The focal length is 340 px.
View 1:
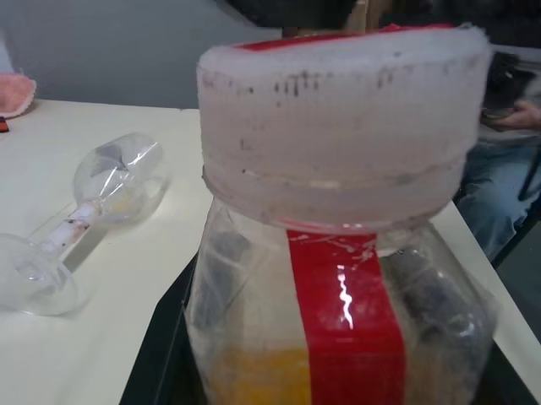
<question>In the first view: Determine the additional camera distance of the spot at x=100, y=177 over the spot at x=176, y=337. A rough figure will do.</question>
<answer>219mm</answer>
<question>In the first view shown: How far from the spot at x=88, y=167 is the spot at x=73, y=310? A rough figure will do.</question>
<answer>122mm</answer>
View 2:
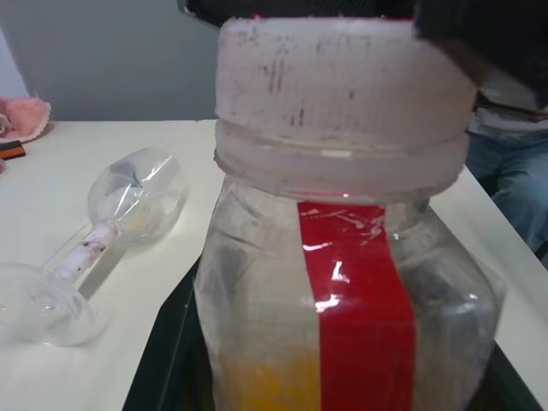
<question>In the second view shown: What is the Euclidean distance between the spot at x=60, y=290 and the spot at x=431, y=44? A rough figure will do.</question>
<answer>214mm</answer>
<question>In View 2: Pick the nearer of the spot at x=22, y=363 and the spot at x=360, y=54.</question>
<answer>the spot at x=360, y=54</answer>
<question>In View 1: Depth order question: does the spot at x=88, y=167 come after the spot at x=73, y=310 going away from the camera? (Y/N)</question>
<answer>Y</answer>
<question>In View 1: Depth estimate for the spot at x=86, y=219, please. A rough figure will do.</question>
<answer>254mm</answer>
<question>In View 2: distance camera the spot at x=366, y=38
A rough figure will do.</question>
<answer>60mm</answer>
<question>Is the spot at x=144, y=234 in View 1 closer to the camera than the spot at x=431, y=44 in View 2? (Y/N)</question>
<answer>N</answer>
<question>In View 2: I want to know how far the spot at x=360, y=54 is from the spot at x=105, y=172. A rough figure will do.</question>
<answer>272mm</answer>
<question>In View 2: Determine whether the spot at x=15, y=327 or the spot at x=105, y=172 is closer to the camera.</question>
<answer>the spot at x=15, y=327</answer>
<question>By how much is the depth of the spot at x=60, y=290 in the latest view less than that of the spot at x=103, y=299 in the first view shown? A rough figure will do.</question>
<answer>43mm</answer>
